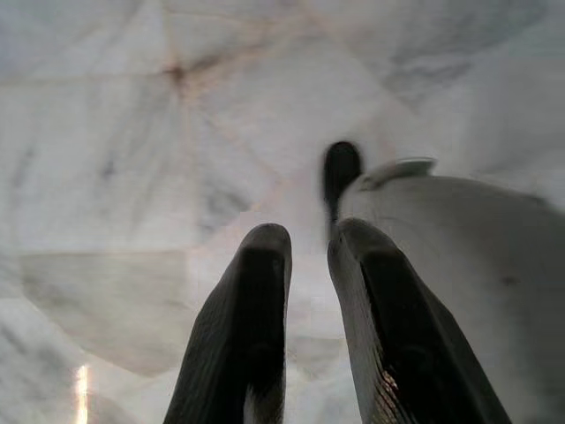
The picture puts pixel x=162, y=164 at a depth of 665 millimeters.
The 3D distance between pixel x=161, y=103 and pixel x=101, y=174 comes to 181 millimeters.
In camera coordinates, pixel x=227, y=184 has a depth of 655 millimeters.
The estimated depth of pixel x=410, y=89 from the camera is 601 millimeters.
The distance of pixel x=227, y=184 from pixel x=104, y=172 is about 242 millimeters.
